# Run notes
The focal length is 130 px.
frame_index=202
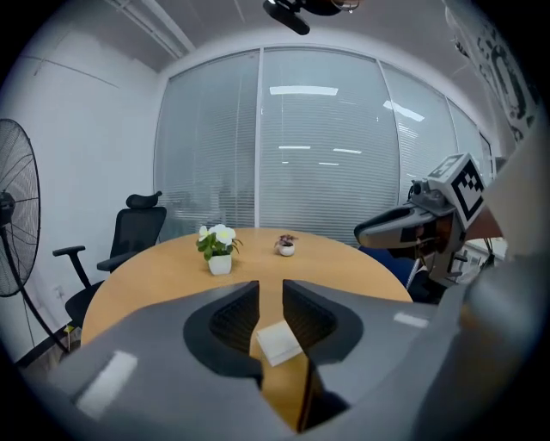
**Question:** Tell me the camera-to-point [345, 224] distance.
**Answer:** Somewhere near 0.878 meters.

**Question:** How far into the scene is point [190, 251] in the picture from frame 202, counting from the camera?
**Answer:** Roughly 0.497 meters.

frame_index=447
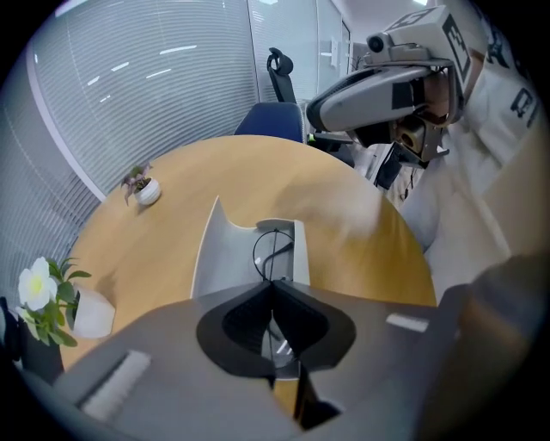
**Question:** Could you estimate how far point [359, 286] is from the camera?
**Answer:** That's 0.120 meters.

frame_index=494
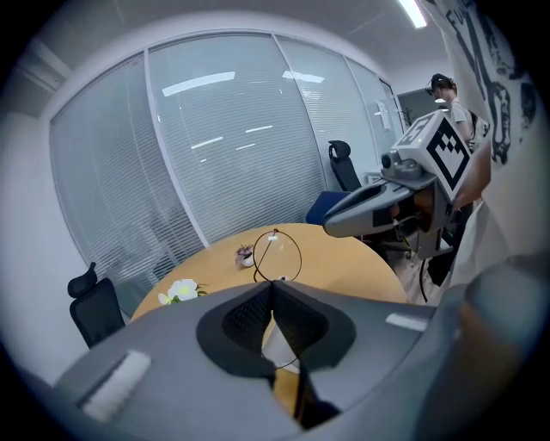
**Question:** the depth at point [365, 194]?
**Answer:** Somewhere near 0.161 meters.

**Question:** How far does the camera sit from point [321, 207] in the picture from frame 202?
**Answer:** 0.878 meters from the camera.

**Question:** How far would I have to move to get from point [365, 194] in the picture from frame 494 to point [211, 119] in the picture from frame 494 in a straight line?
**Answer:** I get 0.937 meters.

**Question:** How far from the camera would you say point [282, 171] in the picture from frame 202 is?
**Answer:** Depth: 0.867 meters.

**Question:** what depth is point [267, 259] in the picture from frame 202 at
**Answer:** Looks like 0.474 meters.

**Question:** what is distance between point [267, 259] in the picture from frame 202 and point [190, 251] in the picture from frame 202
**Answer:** Somewhere around 0.335 meters.

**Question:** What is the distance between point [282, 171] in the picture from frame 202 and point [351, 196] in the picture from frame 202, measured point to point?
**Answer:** It comes to 0.532 meters.

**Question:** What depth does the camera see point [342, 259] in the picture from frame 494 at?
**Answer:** Somewhere near 0.377 meters.

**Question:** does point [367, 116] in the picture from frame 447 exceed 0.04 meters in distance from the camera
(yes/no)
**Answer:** Yes

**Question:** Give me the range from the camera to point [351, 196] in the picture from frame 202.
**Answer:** That's 0.835 meters.

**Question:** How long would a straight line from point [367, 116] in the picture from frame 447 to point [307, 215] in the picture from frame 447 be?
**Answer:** About 0.140 meters apart.

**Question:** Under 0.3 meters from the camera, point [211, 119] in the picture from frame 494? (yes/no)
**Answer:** No

